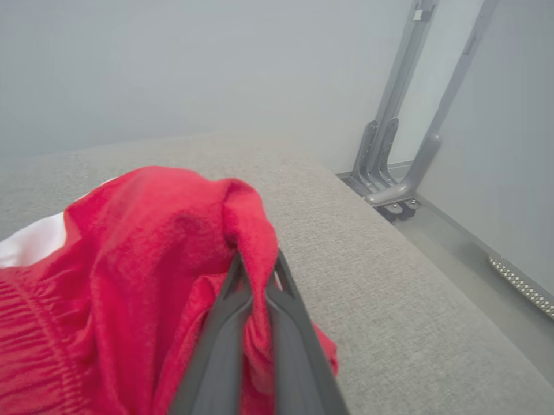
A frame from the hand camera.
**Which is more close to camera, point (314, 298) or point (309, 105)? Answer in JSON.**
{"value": "point (314, 298)"}

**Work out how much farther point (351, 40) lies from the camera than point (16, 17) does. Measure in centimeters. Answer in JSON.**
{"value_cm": 25.5}

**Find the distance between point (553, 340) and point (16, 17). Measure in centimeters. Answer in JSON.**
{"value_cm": 114.6}

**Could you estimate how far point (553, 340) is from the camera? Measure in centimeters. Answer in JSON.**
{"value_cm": 59.0}

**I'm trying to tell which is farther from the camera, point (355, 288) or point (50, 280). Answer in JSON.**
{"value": "point (355, 288)"}

